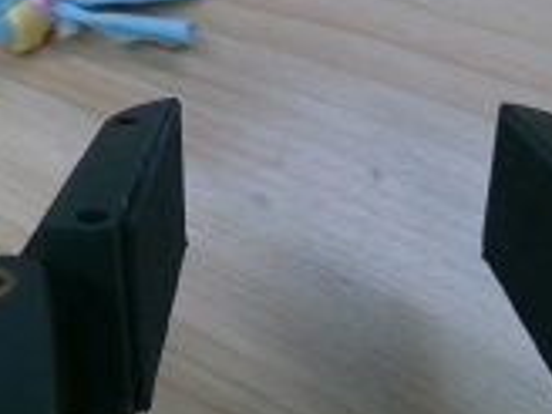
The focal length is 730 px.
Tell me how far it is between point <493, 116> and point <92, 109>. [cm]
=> roughly 8.1 centimetres
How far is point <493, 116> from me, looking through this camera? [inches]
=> It's roughly 5.8 inches from the lens.
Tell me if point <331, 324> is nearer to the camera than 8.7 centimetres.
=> no
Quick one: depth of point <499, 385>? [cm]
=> 12.8 centimetres from the camera.
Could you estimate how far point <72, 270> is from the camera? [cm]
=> Estimated at 7.3 centimetres.
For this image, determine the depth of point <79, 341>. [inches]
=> I'd say 3.0 inches.
